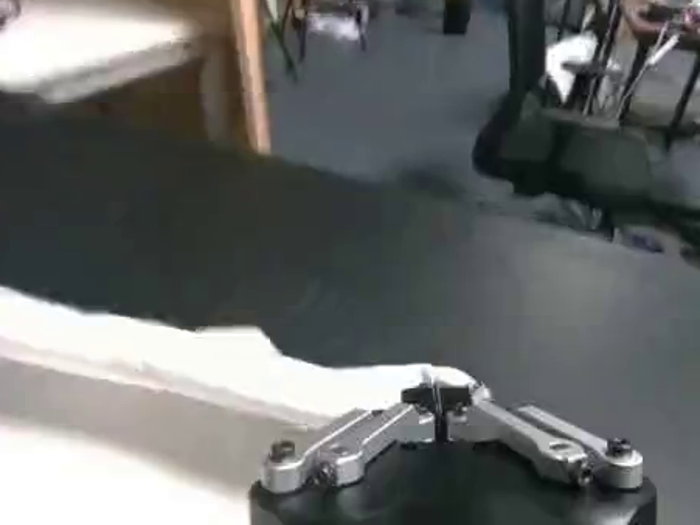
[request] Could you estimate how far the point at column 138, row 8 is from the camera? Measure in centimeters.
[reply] ~126.1 cm
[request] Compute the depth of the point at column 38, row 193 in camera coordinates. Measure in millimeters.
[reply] ~525 mm
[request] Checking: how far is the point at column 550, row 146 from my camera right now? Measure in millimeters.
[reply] ~1402 mm
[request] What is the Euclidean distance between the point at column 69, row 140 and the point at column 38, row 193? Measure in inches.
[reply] ~4.9 in
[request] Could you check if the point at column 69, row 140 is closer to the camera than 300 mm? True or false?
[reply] False
